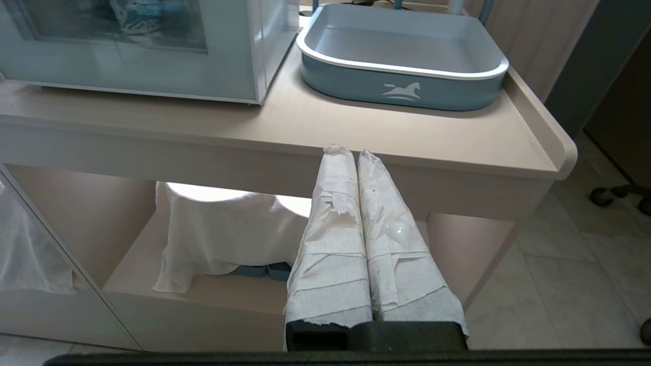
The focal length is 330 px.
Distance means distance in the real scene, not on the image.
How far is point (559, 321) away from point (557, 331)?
0.04 m

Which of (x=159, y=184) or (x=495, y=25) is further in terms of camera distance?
(x=495, y=25)

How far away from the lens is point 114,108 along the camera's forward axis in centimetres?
47.2

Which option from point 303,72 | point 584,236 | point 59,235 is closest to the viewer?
point 303,72

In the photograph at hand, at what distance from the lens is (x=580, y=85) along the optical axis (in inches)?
73.93

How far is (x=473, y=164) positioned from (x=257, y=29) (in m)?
0.33

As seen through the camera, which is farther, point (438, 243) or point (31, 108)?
point (438, 243)

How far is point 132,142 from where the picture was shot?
458mm

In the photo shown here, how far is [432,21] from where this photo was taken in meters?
0.74

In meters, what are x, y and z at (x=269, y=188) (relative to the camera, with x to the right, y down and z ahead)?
(-0.085, 0.008, 0.492)

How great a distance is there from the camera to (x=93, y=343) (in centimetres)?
104.1

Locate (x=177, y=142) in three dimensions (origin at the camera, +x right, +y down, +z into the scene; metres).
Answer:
(-0.203, -0.055, 0.448)

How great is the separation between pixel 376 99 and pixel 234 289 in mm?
581

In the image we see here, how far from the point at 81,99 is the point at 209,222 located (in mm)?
337

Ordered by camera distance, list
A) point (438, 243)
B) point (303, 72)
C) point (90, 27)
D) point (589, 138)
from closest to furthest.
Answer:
1. point (90, 27)
2. point (303, 72)
3. point (438, 243)
4. point (589, 138)

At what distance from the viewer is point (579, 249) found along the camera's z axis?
1.45 metres

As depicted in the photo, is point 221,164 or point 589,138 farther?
point 589,138

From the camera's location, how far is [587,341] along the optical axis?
3.887 ft

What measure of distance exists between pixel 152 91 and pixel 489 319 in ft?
4.27

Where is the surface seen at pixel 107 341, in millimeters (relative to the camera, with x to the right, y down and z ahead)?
(-683, 497, 1019)

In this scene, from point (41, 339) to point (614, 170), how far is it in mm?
2701

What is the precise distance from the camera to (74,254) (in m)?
0.71

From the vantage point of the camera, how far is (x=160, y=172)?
497 mm
